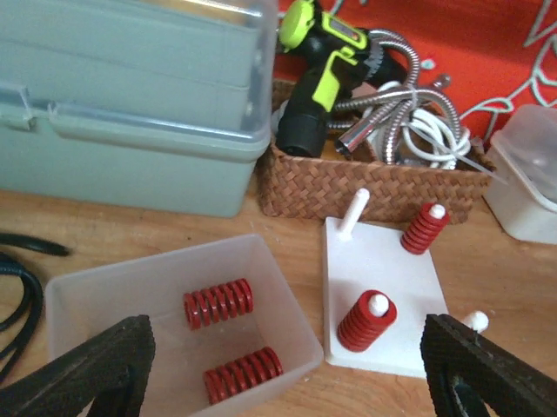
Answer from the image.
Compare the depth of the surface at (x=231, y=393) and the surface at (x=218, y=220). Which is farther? The surface at (x=218, y=220).
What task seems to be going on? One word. Sorting
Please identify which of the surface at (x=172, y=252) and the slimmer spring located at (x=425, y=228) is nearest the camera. The surface at (x=172, y=252).
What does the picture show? A wooden table with red springs in a clear tray and on a white pegboard, beside a woven basket of tools and cables and a large translucent bin, with black gripper fingers in the foreground.
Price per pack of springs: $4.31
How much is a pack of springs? A pack of springs costs $4.31.
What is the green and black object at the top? A handheld power tool
